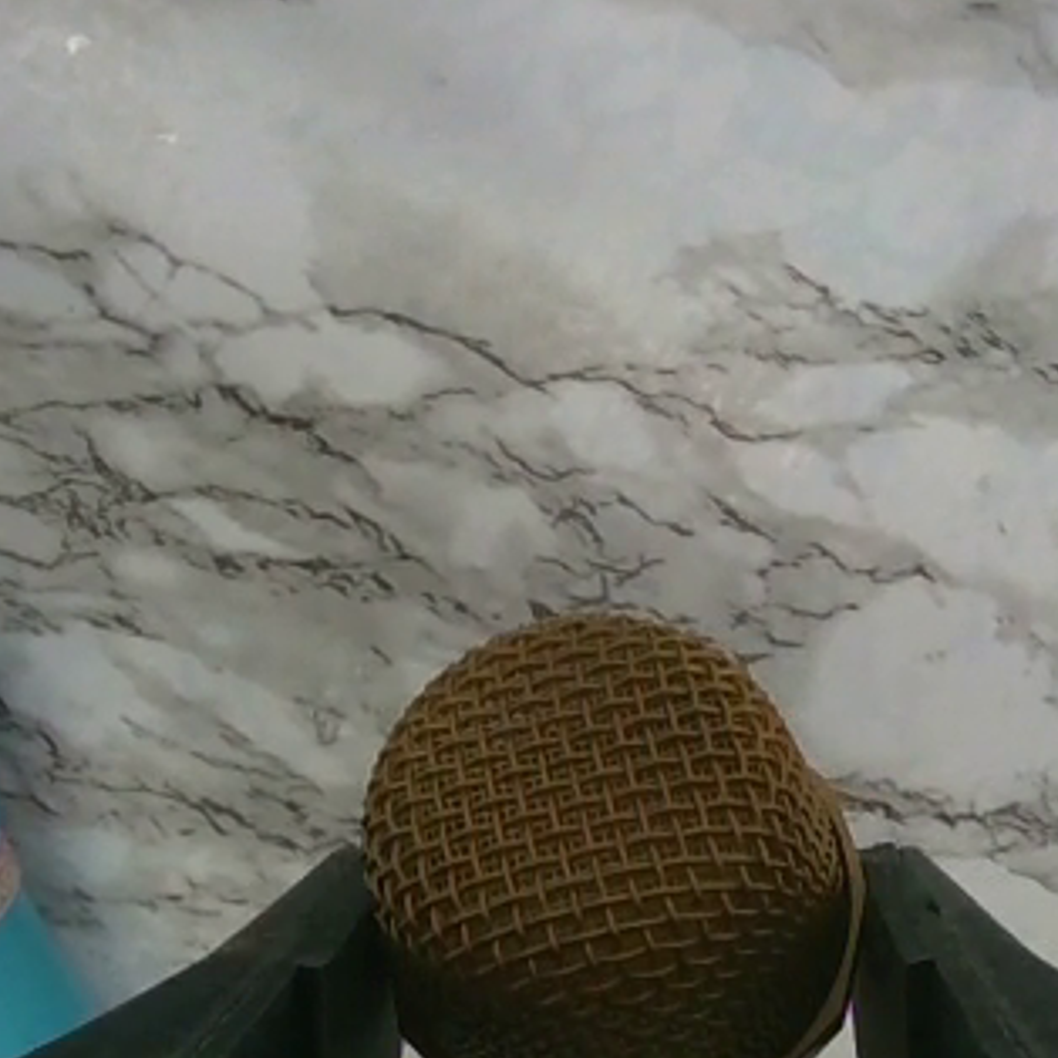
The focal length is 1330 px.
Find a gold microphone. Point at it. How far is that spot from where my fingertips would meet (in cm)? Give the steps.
Where the fingertips would meet: at (635, 873), depth ~ 14.9 cm
Gold microphone: at (608, 850), depth ~ 10.6 cm
Forward = object depth - fingertip depth = 10.6 - 14.9 = -4.3 cm
Right of the fingertips ~ 0.0 cm
Down from the fingertips ~ -0.7 cm
Total distance = sqrt(forward**2 + right**2 + down**2) = sqrt((-4.3)**2 + 0.0**2 + (-0.7)**2) = 4.4 cm
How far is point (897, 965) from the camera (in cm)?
11.9
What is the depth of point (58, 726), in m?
0.223
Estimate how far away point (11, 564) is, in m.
0.212
